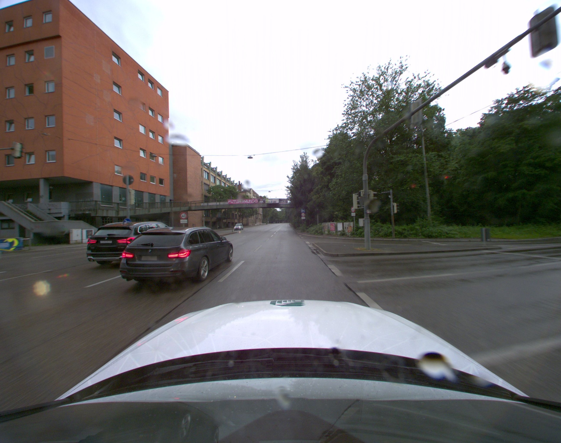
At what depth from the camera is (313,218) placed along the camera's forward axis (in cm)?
3054

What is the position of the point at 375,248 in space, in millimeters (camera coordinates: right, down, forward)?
(4787, 1462, 11064)

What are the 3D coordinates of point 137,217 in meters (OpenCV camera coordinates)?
(-23.21, -0.36, 33.08)

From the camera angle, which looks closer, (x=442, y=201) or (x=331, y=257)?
(x=331, y=257)

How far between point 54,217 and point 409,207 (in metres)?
40.7

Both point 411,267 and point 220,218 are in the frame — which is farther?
point 220,218

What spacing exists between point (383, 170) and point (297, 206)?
13.9m

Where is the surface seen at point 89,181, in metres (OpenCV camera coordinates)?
(-24.23, -4.79, 26.12)

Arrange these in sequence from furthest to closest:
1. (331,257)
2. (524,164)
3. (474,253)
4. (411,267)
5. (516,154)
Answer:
(516,154), (524,164), (474,253), (331,257), (411,267)

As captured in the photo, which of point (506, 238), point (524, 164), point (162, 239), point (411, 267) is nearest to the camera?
point (162, 239)

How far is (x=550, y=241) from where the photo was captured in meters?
15.9

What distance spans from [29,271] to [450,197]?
42017 millimetres

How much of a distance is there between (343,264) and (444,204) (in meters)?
32.6

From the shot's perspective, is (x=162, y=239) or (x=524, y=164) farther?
(x=524, y=164)

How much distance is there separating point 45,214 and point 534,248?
4136 cm

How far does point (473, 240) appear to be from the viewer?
17.0 metres

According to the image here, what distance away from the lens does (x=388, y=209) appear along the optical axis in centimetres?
2443

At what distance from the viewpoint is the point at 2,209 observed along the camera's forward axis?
69.3ft

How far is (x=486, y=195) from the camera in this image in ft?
88.1

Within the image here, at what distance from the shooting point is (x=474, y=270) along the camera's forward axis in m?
6.84

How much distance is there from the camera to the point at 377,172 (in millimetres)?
26488

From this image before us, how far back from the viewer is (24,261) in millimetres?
9455

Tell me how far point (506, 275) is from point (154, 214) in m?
42.2
